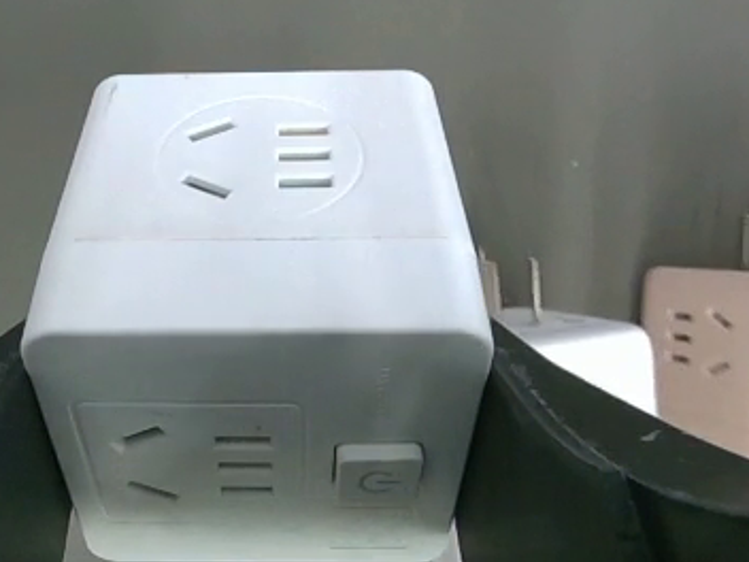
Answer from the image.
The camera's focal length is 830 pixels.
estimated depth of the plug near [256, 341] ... 10.4 cm
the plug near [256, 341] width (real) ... 5.8 cm
